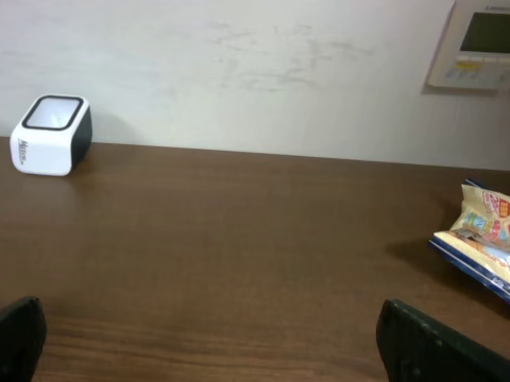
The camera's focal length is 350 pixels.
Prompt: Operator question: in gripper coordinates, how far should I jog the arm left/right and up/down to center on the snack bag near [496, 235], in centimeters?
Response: Right 33.1cm, then down 14.1cm.

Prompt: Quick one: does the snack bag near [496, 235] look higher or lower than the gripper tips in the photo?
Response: Higher.

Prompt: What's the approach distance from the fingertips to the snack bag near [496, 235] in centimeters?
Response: 26.8cm.

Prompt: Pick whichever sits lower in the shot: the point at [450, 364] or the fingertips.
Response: The point at [450, 364].

